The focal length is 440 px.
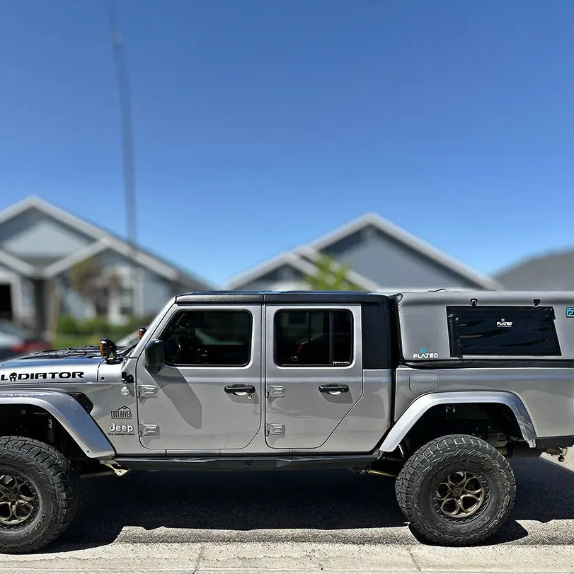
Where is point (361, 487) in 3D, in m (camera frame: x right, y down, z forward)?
(0.75, 2.04, 4.40)

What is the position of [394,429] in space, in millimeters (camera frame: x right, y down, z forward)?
(820, 1096, 3329)

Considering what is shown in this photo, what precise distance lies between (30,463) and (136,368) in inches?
39.2

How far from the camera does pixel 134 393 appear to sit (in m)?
3.26

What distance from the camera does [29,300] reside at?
21.2 metres

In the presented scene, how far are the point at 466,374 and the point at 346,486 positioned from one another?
1858mm

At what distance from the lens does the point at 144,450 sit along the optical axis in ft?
10.8

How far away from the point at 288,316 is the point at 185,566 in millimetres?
1946

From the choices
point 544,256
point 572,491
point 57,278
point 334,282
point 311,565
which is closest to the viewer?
point 311,565

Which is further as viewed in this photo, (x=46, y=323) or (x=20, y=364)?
(x=46, y=323)

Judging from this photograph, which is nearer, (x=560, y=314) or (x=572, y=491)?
(x=560, y=314)

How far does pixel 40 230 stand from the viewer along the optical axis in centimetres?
2357

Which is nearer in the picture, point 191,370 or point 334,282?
point 191,370

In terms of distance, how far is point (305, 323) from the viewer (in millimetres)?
3841

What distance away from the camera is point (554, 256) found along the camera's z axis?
31046mm

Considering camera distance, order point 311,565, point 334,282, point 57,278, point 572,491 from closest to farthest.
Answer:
1. point 311,565
2. point 572,491
3. point 334,282
4. point 57,278

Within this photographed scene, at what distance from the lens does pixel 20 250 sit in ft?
76.5

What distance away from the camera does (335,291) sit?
3567mm

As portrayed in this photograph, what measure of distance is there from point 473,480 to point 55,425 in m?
3.37

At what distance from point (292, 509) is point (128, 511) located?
4.80ft

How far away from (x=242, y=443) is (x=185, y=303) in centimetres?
117

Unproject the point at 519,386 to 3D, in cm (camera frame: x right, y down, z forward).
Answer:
(180, 77, 340)

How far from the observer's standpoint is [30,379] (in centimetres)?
327
